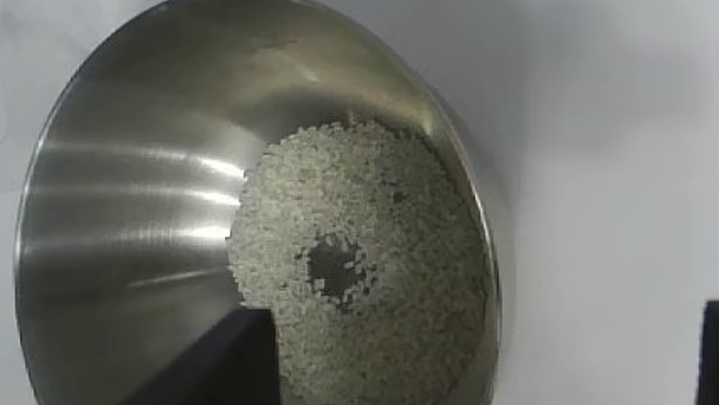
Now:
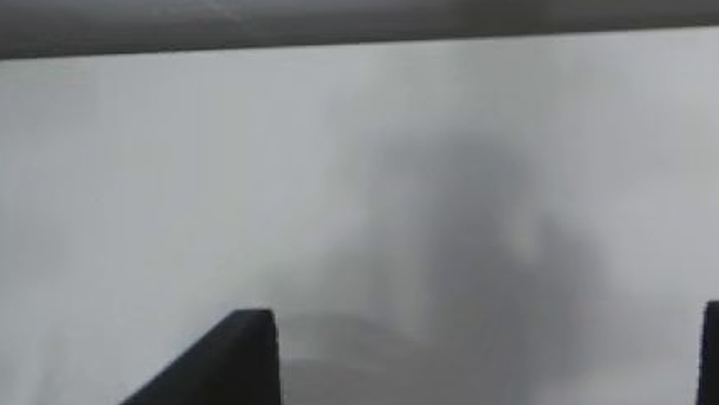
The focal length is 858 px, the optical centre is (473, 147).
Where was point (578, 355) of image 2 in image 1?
out of view
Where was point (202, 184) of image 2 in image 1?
out of view
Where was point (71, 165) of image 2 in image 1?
out of view
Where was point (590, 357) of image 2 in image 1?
out of view
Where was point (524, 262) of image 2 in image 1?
out of view
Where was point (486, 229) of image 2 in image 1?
out of view
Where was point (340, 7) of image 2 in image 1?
out of view
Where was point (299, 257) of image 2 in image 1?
out of view
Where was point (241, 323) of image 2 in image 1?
on the gripper
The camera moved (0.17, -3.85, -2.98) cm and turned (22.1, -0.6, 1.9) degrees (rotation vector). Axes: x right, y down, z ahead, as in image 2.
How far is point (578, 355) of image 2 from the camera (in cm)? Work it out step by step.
Same point in image 1: out of view, so can't triangulate
Estimated depth ≈ 38.5 cm
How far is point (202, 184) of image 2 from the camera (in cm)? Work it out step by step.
Same point in image 1: out of view, so can't triangulate
Estimated depth ≈ 51.1 cm
